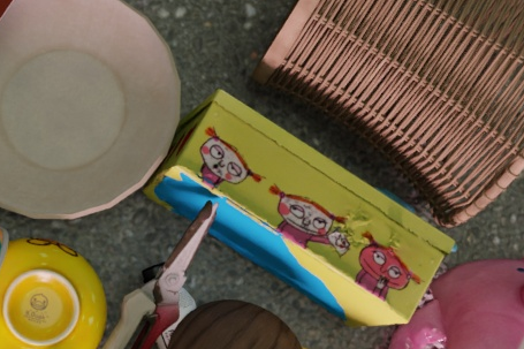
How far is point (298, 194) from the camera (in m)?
0.793
